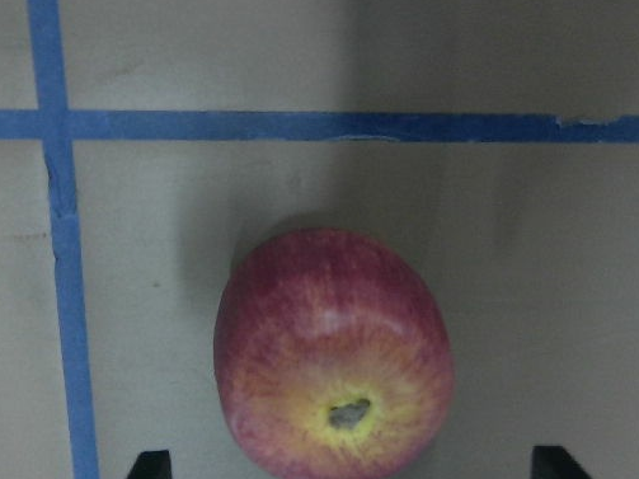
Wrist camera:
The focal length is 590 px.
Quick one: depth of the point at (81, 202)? It's about 20.5 centimeters away.
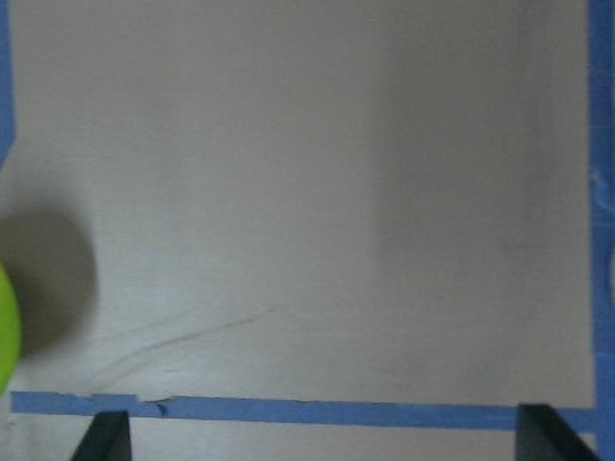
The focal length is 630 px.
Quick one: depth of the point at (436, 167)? It's about 25.1 centimeters away.
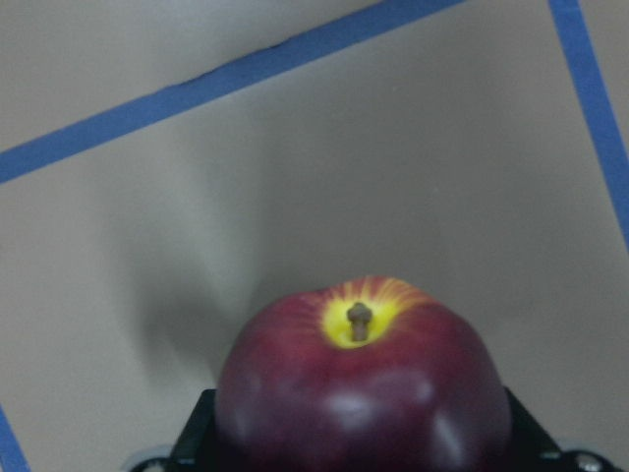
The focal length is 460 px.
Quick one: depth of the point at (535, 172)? It's about 15.8 centimeters away.
